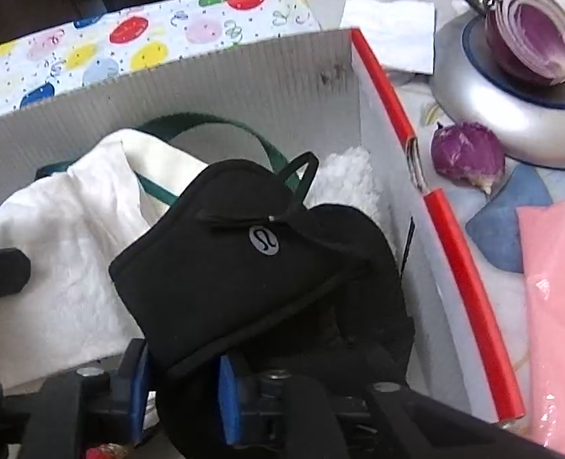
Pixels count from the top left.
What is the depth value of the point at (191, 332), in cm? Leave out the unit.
14.0
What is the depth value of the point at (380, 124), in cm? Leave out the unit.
23.7
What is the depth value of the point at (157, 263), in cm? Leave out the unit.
15.3
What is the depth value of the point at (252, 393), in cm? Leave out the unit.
10.2
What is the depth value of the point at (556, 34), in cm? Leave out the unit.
28.8
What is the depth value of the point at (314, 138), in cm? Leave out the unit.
30.6
